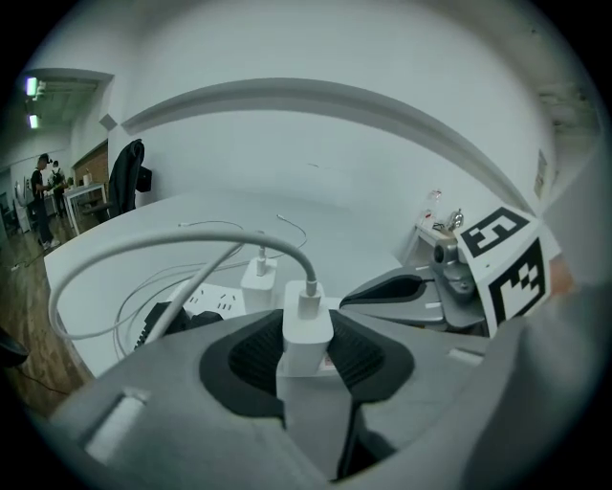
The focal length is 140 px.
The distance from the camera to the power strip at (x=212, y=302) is 143 mm.
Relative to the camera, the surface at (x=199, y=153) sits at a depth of 947 mm.
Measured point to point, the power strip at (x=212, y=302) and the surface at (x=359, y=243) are 422 mm apart.
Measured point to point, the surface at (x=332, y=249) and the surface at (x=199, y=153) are 1368 mm apart.
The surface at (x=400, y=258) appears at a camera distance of 1120 mm.
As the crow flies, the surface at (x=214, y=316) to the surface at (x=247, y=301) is 33 mm.
